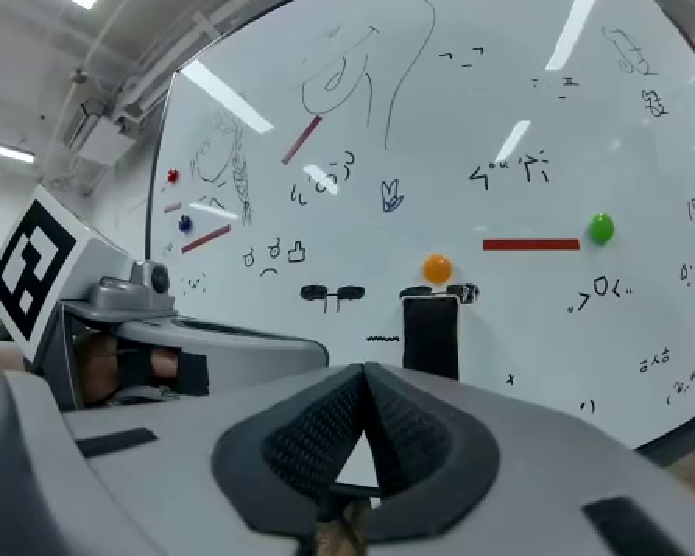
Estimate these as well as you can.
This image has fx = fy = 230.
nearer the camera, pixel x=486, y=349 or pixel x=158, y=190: pixel x=486, y=349
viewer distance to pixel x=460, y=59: 8 inches
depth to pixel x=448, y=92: 8 inches
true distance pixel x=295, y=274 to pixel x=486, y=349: 9 inches
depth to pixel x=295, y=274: 11 inches
